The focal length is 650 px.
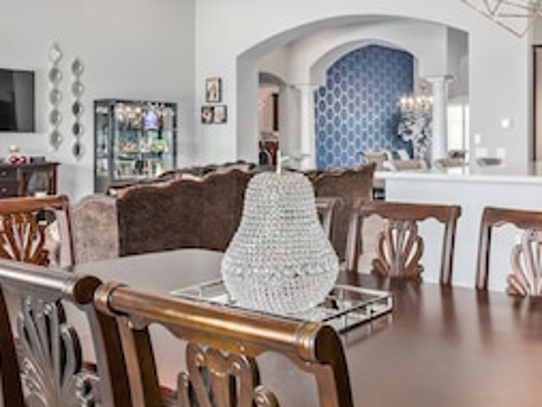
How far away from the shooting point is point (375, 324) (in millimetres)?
1622

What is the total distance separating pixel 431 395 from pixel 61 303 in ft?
2.21

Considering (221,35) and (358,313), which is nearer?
(358,313)

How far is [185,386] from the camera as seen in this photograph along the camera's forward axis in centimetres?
108

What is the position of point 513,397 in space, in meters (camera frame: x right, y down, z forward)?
(0.43, 0.34, 1.15)

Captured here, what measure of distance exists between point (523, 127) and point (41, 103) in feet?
18.3

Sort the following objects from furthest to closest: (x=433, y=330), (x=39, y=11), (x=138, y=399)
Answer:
1. (x=39, y=11)
2. (x=433, y=330)
3. (x=138, y=399)

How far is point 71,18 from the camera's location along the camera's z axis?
8287 mm

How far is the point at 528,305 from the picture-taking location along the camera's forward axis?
1767 mm

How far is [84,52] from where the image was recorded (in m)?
8.42

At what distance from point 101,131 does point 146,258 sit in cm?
628

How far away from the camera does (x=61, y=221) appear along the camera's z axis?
2691mm

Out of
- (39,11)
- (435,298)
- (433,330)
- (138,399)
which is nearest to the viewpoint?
(138,399)

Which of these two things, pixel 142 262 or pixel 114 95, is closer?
pixel 142 262

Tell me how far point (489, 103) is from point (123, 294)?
6435mm

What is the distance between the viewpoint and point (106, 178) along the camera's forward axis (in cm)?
865

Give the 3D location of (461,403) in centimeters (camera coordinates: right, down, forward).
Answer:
(33, 34, 114)

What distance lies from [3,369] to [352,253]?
122 cm

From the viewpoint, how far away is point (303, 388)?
1.22 m

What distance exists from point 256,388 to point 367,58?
41.8 ft

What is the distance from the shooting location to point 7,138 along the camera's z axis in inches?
314

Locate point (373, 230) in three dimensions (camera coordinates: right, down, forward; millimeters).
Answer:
(825, 200, 5103)

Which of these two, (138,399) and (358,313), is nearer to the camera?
(138,399)
